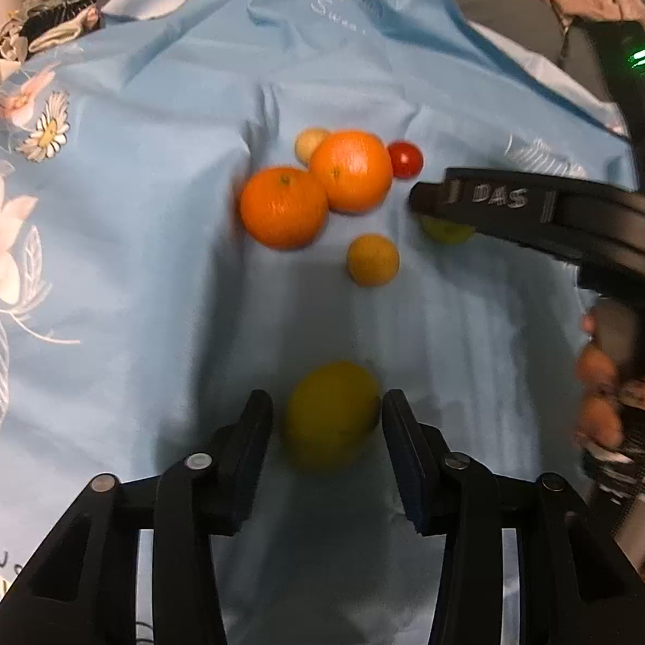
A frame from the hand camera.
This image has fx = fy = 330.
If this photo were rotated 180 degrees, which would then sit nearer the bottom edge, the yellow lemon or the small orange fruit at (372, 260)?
The small orange fruit.

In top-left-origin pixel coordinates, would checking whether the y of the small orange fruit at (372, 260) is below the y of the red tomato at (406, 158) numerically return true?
No.

